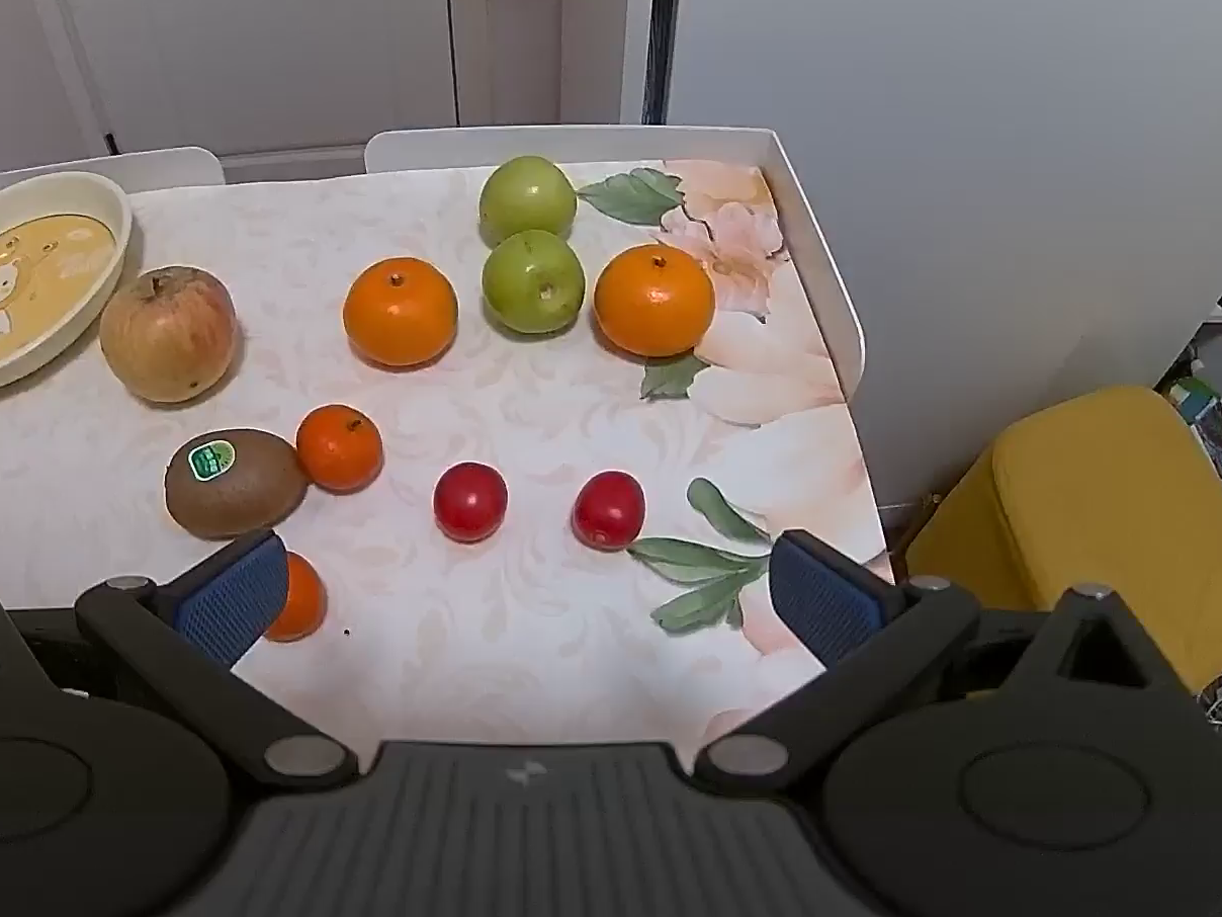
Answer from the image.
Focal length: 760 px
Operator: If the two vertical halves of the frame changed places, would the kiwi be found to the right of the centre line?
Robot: yes
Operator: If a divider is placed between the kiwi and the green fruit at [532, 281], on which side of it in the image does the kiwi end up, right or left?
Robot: left
